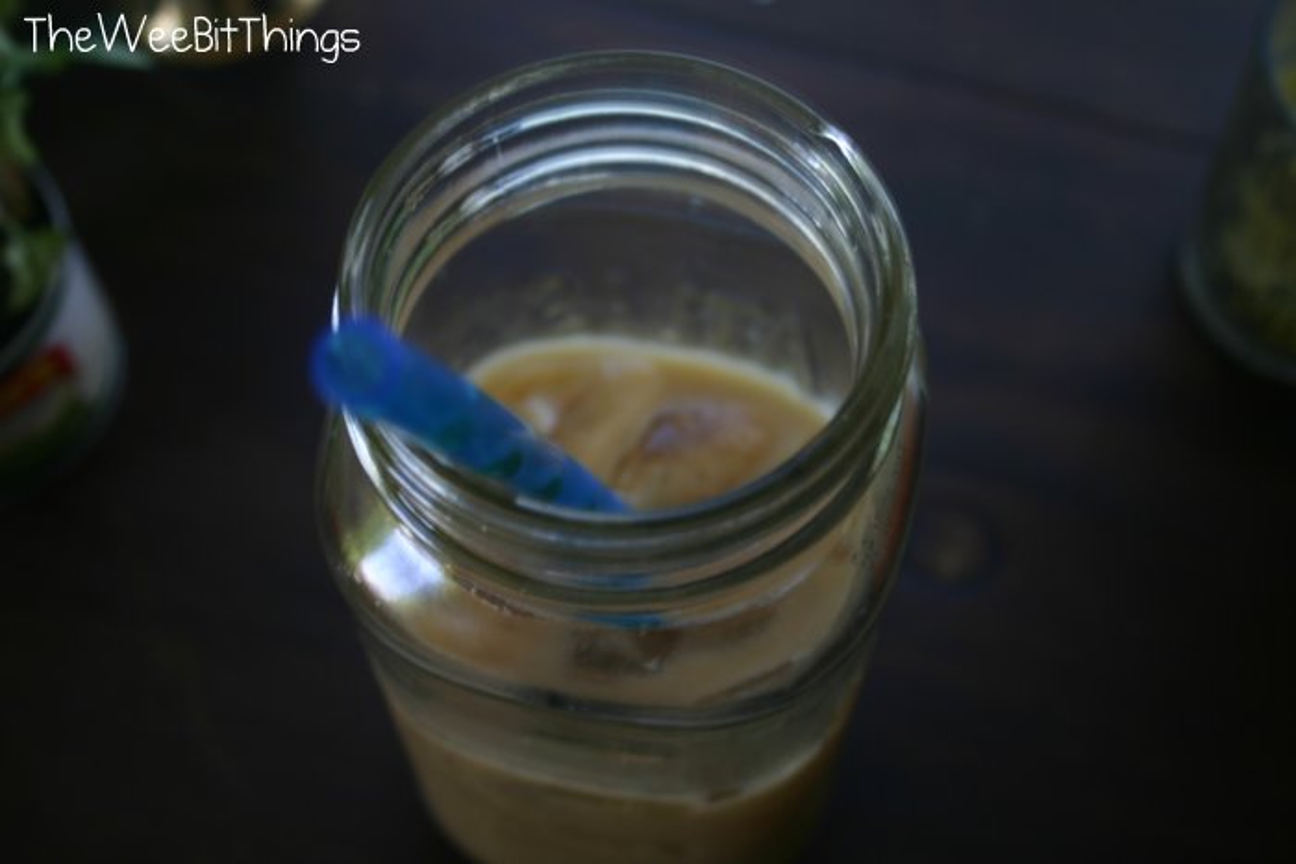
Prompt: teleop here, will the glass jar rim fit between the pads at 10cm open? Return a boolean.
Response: true

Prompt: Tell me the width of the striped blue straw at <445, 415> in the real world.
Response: 0.9cm

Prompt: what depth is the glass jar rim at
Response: 30.9cm

